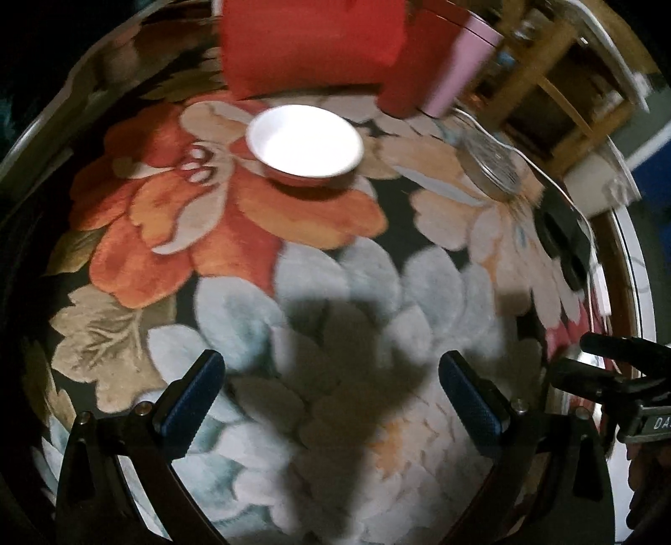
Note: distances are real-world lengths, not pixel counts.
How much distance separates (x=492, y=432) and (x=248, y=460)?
0.618ft

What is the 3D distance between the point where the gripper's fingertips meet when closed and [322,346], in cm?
8.7

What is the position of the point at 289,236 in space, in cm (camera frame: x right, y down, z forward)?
(-4.2, -4.0, 23.6)

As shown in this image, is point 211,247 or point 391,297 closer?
point 211,247

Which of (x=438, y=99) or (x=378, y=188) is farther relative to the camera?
(x=438, y=99)

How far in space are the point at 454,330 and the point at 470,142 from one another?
0.29 m

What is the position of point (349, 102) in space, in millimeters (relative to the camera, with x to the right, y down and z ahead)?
(22, -273, 331)

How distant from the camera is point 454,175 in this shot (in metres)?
0.34

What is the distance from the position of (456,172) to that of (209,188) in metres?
0.34

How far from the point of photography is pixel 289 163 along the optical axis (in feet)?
0.81

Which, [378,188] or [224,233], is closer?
[224,233]

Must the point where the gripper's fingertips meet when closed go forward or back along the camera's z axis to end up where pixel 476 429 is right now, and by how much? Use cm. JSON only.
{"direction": "back", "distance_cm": 6.0}

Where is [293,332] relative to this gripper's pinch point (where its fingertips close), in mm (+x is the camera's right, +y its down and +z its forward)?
(-35, 10, 81)

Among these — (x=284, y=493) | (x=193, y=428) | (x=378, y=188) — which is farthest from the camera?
(x=378, y=188)

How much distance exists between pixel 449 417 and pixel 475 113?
0.62 metres

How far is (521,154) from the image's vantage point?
456 mm

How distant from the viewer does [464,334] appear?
255mm

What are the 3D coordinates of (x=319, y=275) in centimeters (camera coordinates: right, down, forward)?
(-1.4, -0.4, 23.3)

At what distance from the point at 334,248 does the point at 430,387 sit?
0.17 meters

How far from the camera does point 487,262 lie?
298mm

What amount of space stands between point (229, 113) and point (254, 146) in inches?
5.20

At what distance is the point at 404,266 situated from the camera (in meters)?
0.26

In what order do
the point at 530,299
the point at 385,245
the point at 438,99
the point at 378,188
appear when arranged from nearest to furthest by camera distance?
the point at 385,245 → the point at 378,188 → the point at 530,299 → the point at 438,99

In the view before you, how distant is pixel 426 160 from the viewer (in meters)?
0.33

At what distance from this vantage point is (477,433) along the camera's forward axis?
6.9cm

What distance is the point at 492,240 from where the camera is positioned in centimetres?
31.5

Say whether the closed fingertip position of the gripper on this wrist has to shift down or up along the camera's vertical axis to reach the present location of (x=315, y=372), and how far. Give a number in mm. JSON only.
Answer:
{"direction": "down", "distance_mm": 43}
